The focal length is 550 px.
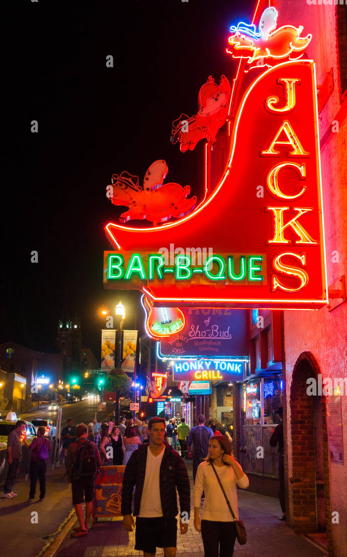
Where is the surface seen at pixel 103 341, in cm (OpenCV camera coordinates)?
(-310, 278, 2433)

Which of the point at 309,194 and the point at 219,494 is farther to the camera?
the point at 309,194

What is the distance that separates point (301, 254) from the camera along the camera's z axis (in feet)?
25.5

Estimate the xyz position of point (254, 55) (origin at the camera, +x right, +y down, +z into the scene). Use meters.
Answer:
(1.35, -3.71, 9.07)

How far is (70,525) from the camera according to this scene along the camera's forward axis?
10730 mm

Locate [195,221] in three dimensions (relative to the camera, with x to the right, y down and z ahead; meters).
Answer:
(0.33, -0.87, 8.30)

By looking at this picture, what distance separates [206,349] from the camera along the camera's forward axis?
14.8m

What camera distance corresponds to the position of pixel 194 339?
48.2 feet

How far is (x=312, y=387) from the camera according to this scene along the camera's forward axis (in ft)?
29.8

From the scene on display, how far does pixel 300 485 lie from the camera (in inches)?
380

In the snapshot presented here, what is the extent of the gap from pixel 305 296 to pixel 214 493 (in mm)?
3046

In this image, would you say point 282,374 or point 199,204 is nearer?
point 199,204

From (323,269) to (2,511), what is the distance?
8858 mm

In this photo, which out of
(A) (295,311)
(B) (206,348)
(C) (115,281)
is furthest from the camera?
(B) (206,348)

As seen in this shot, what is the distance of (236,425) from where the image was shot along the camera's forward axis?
17.4m

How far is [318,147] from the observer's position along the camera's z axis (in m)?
8.21

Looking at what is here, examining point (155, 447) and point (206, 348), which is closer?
point (155, 447)

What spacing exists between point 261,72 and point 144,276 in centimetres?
417

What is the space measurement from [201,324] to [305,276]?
24.6 feet

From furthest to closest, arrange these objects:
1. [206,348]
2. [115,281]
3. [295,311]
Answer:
[206,348], [295,311], [115,281]

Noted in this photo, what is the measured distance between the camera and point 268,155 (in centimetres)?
837

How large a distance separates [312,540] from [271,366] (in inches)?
163

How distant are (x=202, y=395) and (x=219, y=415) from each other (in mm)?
5849
